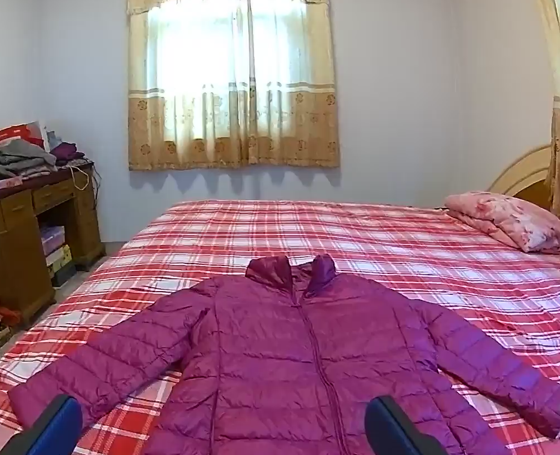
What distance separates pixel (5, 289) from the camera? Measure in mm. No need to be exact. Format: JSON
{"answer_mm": 1383}

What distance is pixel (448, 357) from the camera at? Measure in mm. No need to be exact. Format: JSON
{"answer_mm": 471}

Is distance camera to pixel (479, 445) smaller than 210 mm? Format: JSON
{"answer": false}

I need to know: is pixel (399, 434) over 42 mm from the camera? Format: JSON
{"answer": true}

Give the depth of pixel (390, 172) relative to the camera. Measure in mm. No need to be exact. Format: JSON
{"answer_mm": 2465}

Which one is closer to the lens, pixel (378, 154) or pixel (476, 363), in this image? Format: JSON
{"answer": "pixel (476, 363)"}

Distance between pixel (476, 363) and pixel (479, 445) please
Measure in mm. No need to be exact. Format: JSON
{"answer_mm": 166}

